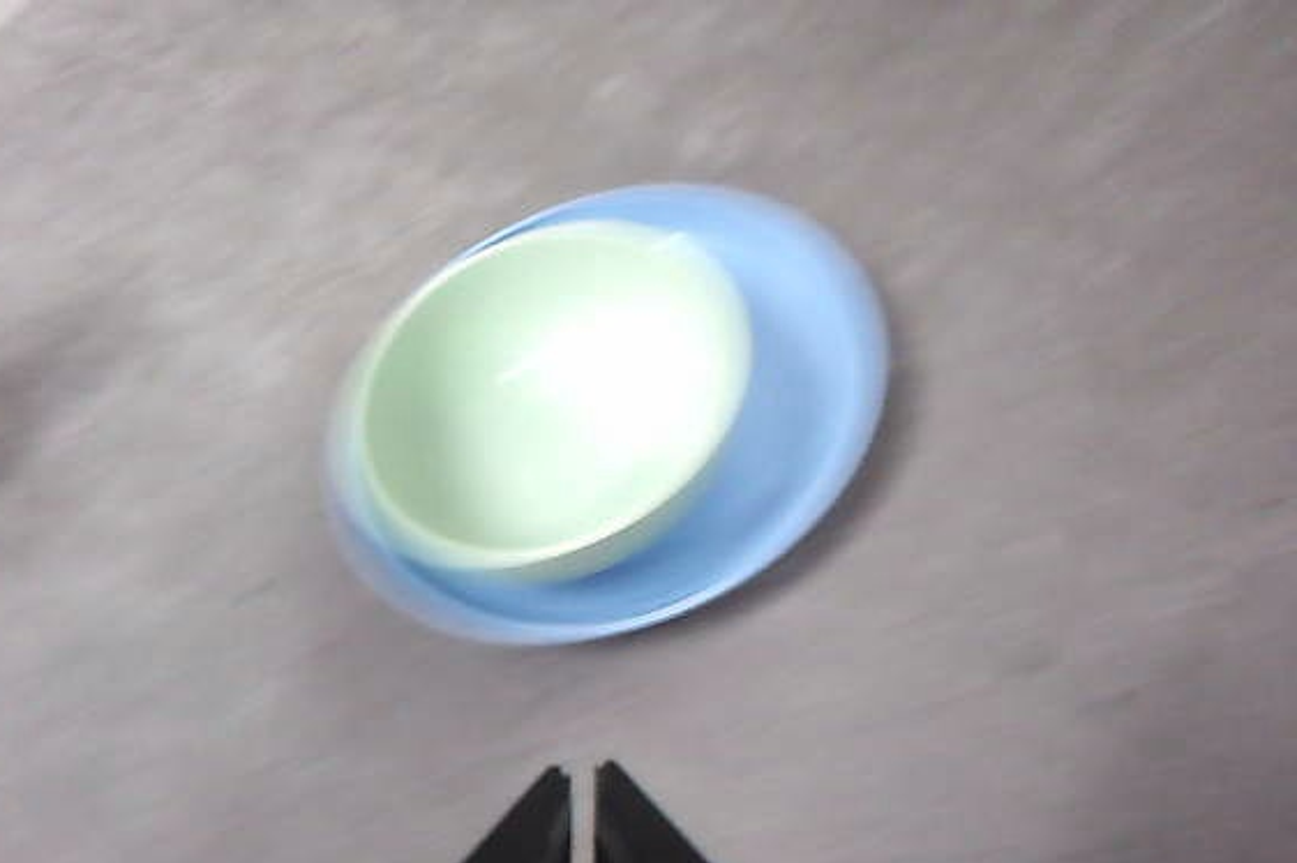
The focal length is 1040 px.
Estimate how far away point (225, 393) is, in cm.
46.7
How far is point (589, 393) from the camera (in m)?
0.400
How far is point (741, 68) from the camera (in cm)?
48.8
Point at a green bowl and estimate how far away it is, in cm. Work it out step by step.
Position in the image: (550, 393)
Edge pixels: (351, 400), (739, 400)
Apparent size = 739 - 351 = 388 px
Physical size ≈ 13.8 cm
Depth = focal length × physical size / apparent size = 1040 × 13.8 / 388 = 37.0 cm
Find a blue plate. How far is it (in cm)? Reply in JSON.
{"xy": [797, 444], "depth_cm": 37.1}
